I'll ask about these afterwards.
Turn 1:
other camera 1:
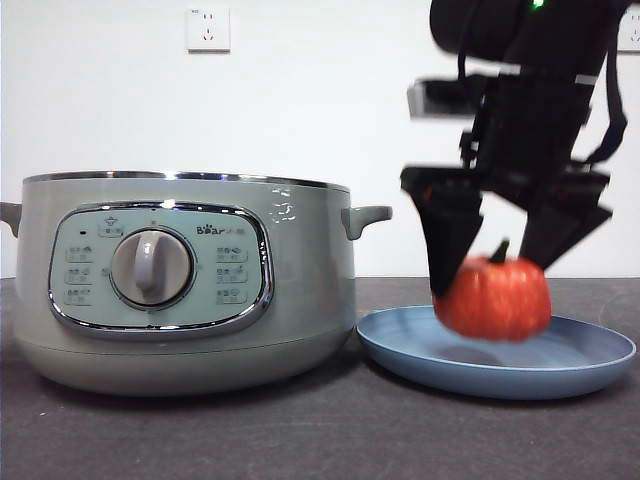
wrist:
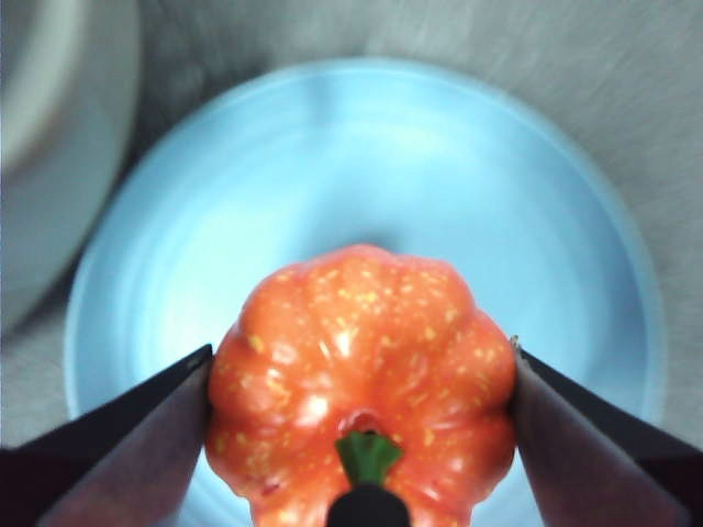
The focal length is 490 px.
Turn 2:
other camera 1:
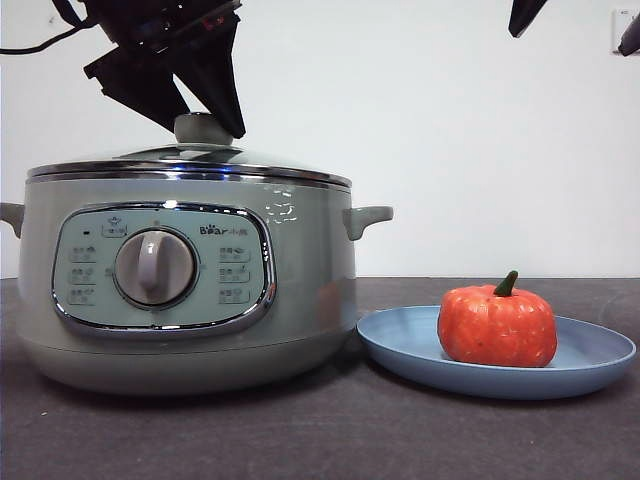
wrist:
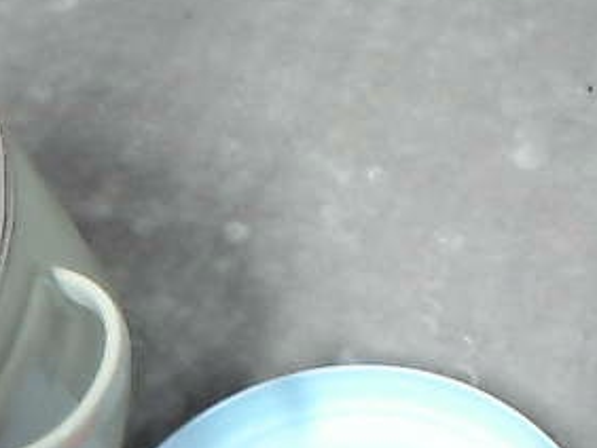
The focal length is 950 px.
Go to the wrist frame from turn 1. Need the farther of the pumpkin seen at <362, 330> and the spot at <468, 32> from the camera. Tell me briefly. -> The farther one is the spot at <468, 32>.
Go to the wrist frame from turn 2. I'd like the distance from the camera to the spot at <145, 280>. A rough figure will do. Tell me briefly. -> 45cm, roughly.
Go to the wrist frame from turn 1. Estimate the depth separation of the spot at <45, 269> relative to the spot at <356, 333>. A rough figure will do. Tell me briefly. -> 5cm behind.
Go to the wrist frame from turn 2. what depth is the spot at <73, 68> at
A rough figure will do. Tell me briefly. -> Looks like 54cm.
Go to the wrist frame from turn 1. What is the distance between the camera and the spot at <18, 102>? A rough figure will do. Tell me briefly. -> I'd say 11cm.
